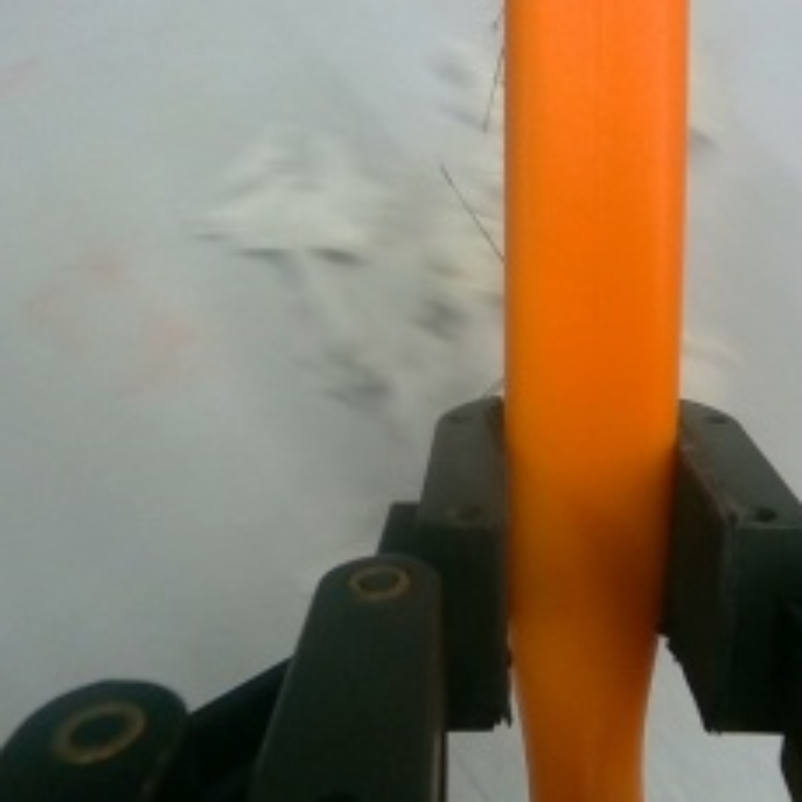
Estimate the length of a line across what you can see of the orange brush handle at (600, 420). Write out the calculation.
Actual size ≈ 2.0 cm
Edges: (509, 420), (674, 420)
Size in the image = 674 - 509 = 165 px
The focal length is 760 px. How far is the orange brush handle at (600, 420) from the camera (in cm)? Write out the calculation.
Distance from the camera = focal length × actual size / size in the image = 760 × 2.0 / 165 = 9.2 cm
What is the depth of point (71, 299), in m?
0.227
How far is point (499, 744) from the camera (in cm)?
20.4
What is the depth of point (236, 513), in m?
0.214
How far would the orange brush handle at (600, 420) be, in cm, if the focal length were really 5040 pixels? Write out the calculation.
Distance from the camera = focal length × actual size / size in the image = 5040 × 2.0 / 165 = 61.1 cm
